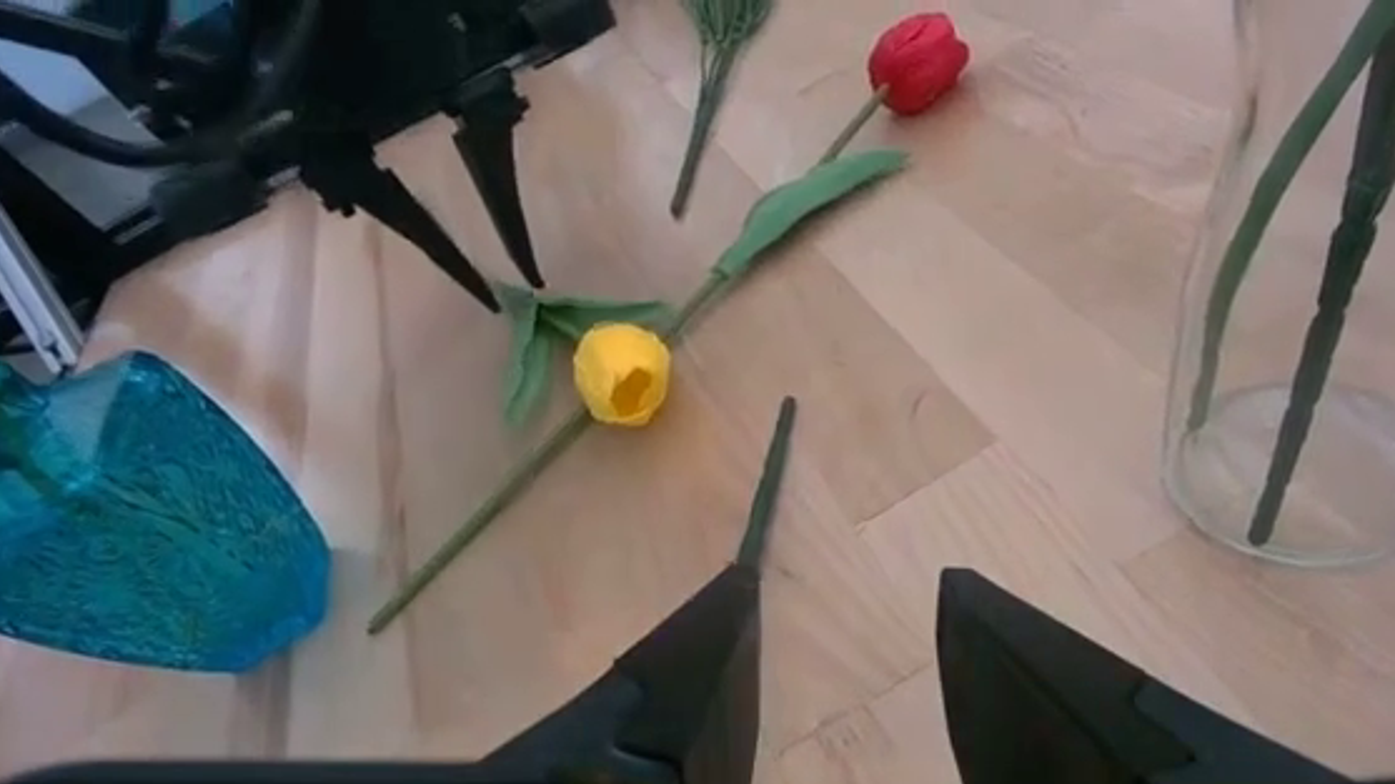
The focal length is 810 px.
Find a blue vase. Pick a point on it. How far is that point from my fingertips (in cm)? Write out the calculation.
Where the fingertips would meet: at (853, 594), depth ~ 10.9 cm
Blue vase: at (149, 539), depth ~ 22.9 cm
Ahead = object depth - fingertip depth = 22.9 - 10.9 = 12.0 cm
Right of the fingertips ~ -19.0 cm
Down from the fingertips ~ 0.5 cm
Distance = sqrt(ahead**2 + right**2 + down**2) = sqrt(12.0**2 + (-19.0)**2 + 0.5**2) = 22.5 cm
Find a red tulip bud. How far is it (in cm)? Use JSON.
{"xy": [920, 53], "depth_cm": 32.9}
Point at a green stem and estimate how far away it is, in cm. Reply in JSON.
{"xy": [1306, 128], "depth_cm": 12.6}
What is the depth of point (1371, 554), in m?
0.174
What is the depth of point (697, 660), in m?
0.075
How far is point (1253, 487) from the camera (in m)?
0.193
